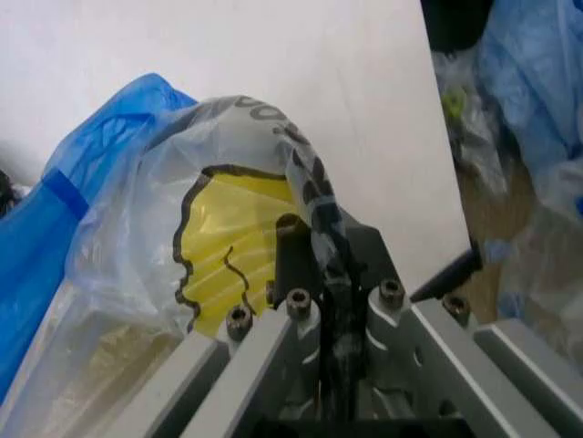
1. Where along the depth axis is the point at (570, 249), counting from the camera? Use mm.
466 millimetres
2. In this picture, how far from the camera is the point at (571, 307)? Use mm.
444 millimetres
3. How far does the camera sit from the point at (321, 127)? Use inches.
15.0 inches
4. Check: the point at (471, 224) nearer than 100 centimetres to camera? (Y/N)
Y
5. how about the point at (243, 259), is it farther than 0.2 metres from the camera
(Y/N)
N
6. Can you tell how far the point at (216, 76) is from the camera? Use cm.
32.7 centimetres
